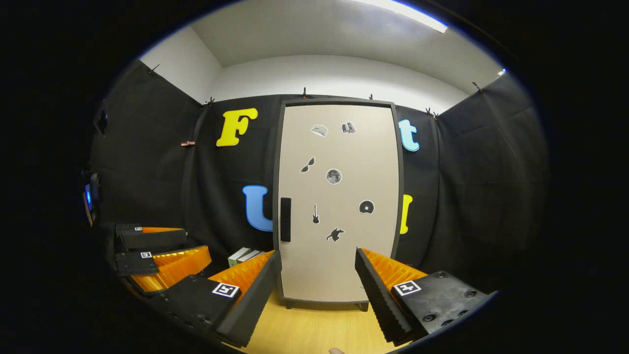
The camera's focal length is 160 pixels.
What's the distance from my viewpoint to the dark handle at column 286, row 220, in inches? Around 16.0 inches.
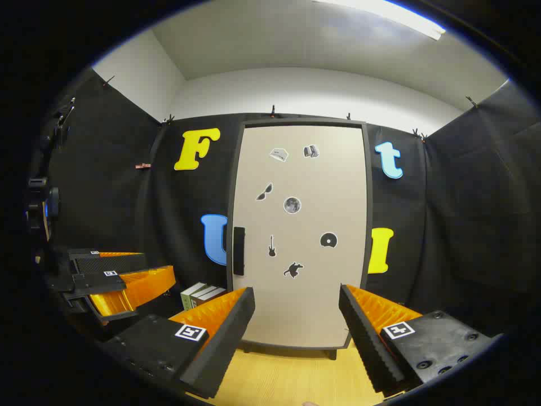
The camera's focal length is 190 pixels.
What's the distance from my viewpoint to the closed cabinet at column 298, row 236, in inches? Around 16.4 inches.
